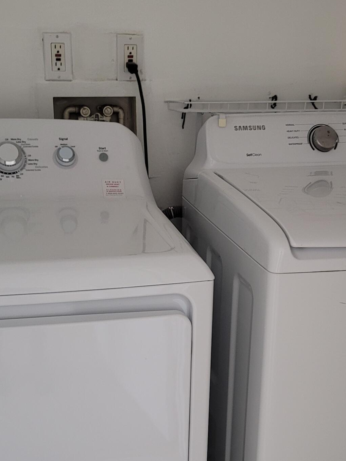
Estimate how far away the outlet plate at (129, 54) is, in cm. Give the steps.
Edge pixels: (129, 33), (129, 80)
Actual size ≈ 12.3 cm
Size in pixels = 80 − 33 = 47 px
Focal length ≈ 740 px
Distance = focal length × actual size / size in pixels = 740 × 12.3 / 47 = 193.7 cm
